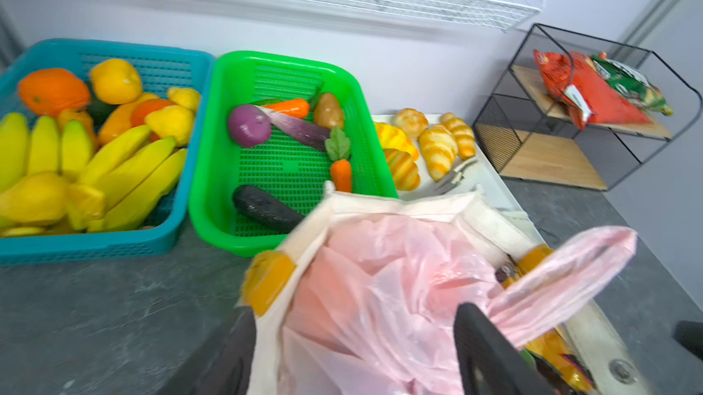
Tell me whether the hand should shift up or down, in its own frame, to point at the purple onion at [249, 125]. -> down
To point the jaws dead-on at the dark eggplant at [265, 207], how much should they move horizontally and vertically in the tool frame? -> 11.2 cm left; 15.3 cm down
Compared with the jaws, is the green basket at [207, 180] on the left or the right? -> left
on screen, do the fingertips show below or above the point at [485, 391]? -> above
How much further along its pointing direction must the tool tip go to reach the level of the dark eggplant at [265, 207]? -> approx. 27.5 cm
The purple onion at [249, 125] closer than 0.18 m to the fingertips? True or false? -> false
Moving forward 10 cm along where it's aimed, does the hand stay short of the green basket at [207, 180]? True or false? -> true
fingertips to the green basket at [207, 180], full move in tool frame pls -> 16.7 cm left; 9.2 cm down; 24.2 cm forward
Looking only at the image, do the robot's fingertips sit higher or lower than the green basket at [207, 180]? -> lower
